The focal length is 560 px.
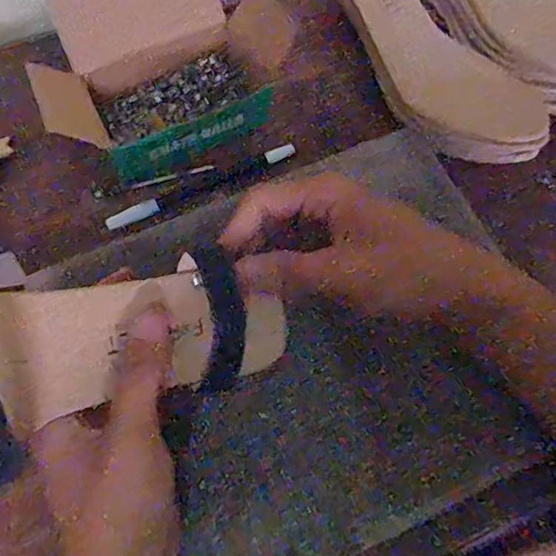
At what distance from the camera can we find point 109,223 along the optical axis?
36.8 cm

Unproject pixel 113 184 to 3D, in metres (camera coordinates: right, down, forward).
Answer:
(-0.118, -0.067, 0.386)

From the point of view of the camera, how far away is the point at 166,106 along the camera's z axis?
40.0 cm

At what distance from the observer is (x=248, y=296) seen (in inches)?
11.38

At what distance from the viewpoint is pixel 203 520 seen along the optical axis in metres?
0.30

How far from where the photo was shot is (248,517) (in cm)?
31.8

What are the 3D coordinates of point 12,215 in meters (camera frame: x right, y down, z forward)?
(-0.179, -0.042, 0.359)

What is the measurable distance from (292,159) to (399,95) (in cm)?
9.3

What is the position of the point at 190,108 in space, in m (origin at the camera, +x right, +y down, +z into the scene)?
(-0.065, -0.127, 0.402)

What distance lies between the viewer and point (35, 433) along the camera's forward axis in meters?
0.24

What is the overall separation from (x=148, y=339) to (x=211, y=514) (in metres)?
0.10

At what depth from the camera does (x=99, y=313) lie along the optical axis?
0.834ft

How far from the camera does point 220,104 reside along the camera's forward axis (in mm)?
406

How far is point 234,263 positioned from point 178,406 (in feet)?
0.24

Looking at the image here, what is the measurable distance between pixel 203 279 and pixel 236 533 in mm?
138

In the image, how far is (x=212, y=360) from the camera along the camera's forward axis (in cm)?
28.6

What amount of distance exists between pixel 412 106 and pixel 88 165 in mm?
238

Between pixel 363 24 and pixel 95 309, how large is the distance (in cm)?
31.6
